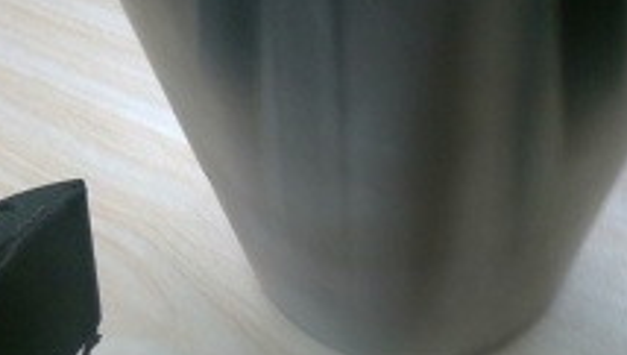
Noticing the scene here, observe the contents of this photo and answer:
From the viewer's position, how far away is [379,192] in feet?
0.304

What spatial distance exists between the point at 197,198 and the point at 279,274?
56 millimetres

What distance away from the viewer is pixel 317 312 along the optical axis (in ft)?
0.458

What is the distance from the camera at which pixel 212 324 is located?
0.163 meters

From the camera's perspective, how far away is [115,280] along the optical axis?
17.3 cm

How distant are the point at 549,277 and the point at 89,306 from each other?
0.299 feet

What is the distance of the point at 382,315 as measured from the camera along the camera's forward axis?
128 millimetres

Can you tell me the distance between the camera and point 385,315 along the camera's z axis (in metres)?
0.127

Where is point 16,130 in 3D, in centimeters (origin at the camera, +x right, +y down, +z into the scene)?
(-9.4, -1.5, 20.6)

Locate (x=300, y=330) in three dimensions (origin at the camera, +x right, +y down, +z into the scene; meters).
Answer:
(-0.003, 0.038, 0.159)

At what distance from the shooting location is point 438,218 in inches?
3.84

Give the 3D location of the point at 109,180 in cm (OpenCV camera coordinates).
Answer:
(-6.0, 0.1, 19.1)

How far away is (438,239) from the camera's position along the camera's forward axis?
0.102m

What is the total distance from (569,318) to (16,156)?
166 mm

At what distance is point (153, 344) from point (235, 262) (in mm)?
29

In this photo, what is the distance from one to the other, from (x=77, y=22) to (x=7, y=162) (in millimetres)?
60

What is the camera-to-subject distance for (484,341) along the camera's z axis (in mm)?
142
